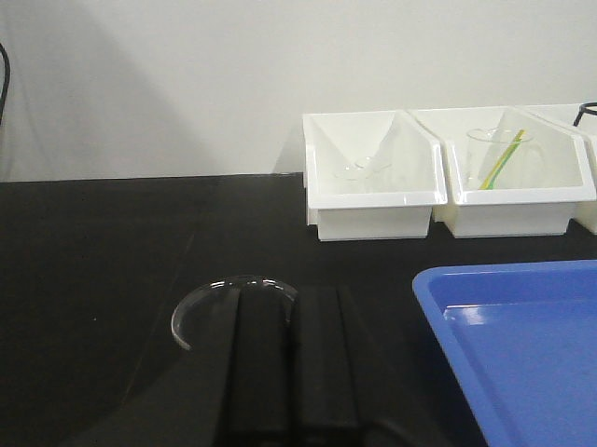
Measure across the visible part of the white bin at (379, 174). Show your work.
Physical size ≈ 15.3 cm
Edge pixels: (305, 178), (442, 172)
Apparent size = √((442 − 305)² + (178 − 172)²) = 137 px
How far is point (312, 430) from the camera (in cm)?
6.8
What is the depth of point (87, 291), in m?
0.473
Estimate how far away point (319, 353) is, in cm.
8.4
